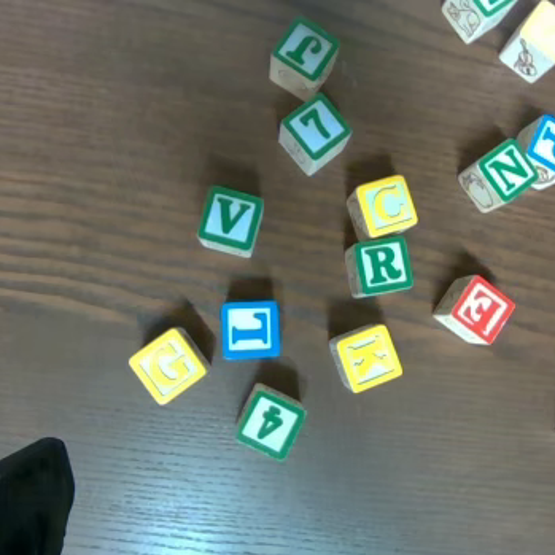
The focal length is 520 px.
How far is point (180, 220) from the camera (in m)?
0.31
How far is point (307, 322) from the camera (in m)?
0.31
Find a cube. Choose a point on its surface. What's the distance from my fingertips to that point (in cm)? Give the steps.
Where the fingertips would meet: at (314, 470), depth ≈ 9.5 cm
Cube: at (167, 364), depth ≈ 27.1 cm
Ahead = object depth − fingertip depth = 27.1 − 9.5 = 17.6 cm
Right of the fingertips ≈ -7.9 cm
Down from the fingertips ≈ 0.7 cm
Distance = √(ahead² + right² + down²) = √(17.6² + (-7.9)² + 0.7²) = 19.3 cm
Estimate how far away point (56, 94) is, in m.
0.30
